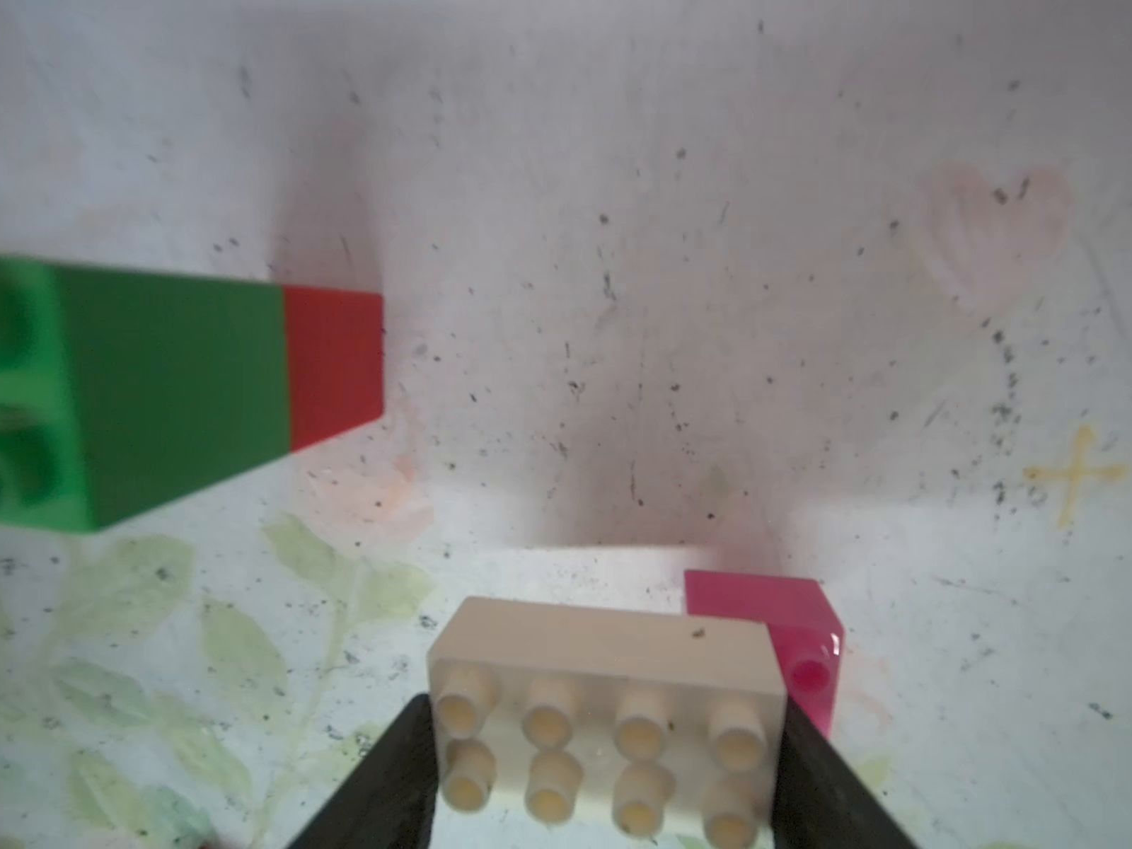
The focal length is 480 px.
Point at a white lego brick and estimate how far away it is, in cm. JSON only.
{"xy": [612, 717], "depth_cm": 8.3}
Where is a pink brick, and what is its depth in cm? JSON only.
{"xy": [810, 649], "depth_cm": 10.7}
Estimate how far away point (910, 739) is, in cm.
15.1
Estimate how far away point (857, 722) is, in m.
0.15
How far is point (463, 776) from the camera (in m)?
0.08
